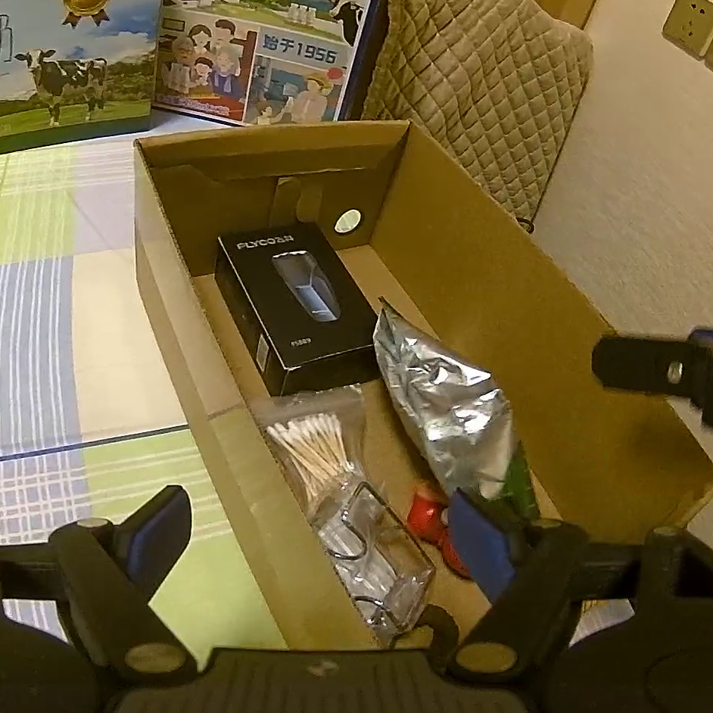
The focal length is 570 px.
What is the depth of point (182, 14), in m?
0.48
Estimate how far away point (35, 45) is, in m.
0.41
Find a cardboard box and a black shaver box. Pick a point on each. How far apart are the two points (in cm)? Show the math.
Cardboard box: pixel (10, 44), depth ≈ 39.2 cm
Black shaver box: pixel (304, 321), depth ≈ 36.1 cm
Difference across the image ≈ 37.3 cm
Depth difference = 39.2 − 36.1 = 3.1 cm
Total distance = √(difference across the image² + depth difference²) = √(37.3² + 3.1²) = 37.4 cm
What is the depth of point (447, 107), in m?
0.70
